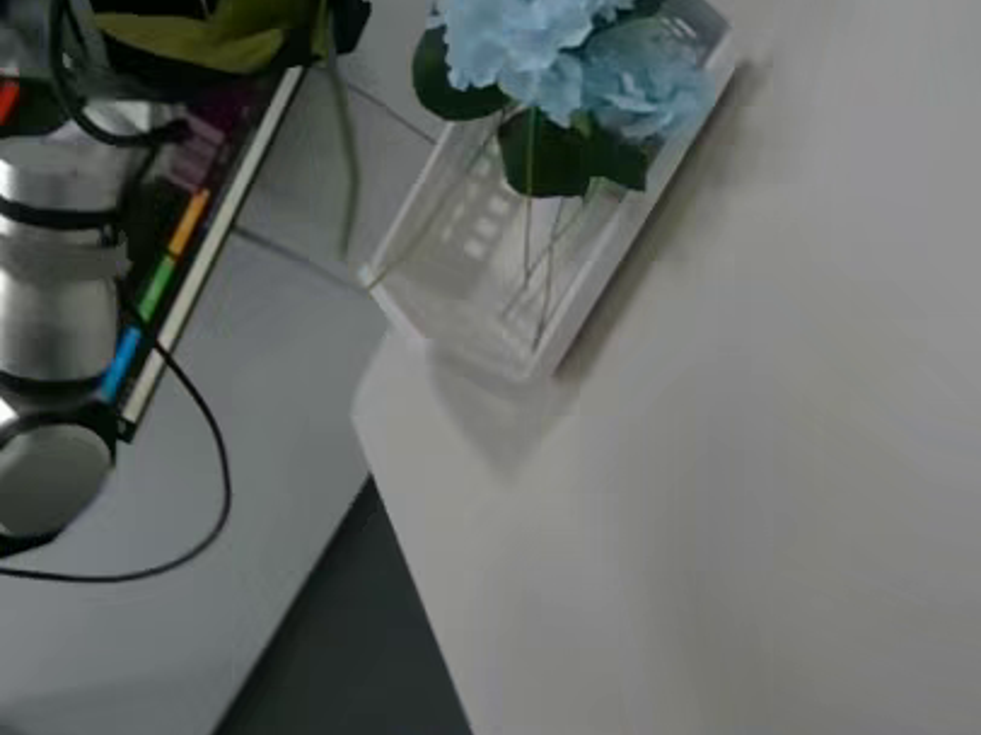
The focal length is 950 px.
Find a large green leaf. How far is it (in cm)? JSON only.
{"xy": [428, 68], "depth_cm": 75.1}
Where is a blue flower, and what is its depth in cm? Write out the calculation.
Location: (639, 80)
Endpoints: (646, 20), (646, 139)
Span in pixels = 139 − 20 = 119 px
Physical span ≈ 9.0 cm
Distance = focal length × physical span ÷ span in pixels = 950 × 9.0 ÷ 119 = 71.8 cm
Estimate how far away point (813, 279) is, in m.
0.604
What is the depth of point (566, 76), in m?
0.688
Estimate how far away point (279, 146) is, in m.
2.233
